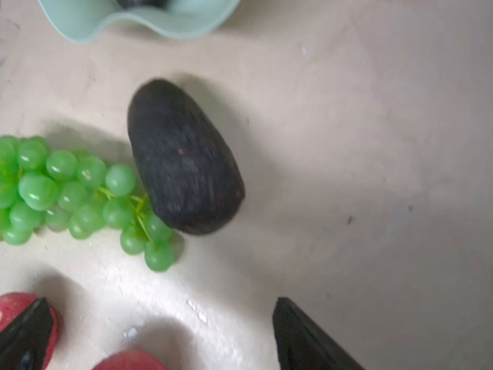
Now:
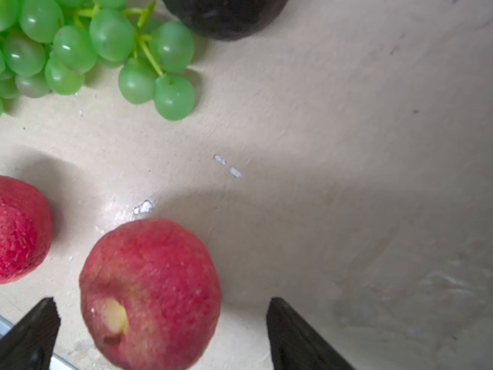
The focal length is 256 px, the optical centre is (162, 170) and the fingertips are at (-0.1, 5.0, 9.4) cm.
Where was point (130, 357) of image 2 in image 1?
out of view
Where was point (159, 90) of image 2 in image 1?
[148, 250]
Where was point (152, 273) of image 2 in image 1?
out of view
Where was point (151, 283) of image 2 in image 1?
out of view
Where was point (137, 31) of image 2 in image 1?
[135, 210]
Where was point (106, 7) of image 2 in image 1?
[115, 197]
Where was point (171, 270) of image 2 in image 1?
out of view
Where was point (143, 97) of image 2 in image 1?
[136, 251]
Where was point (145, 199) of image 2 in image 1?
[133, 325]
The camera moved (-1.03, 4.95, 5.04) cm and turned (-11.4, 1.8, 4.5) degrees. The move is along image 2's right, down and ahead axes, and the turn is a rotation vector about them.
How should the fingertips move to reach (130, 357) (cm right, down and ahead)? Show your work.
In image 1: out of view, so can't triangulate
Estimated depth ≈ 8.7 cm
Right of the camera ≈ -1.1 cm
Down from the camera ≈ 6.0 cm
From the fingertips = (right, down, depth) − fingertips = (-1.1, 6.0, 8.7) − (-0.1, 5.0, 9.4) = (-1.0, 1.0, -0.7) cm
Is that point where the fingertips would close? yes
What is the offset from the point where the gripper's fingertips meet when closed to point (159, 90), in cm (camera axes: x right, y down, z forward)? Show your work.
In image 1: (148, 250)
Lens distortion: small, but non-square pixels can throw off triangulation
Estimated depth ≈ 11.5 cm
Right of the camera ≈ -0.1 cm
Down from the camera ≈ -3.4 cm
From the fingertips = (right, down, depth) − fingertips = (-0.1, -3.4, 11.5) − (-0.1, 5.0, 9.4) = (0.0, -8.4, 2.1) cm
Is that point where the fingertips would close? no
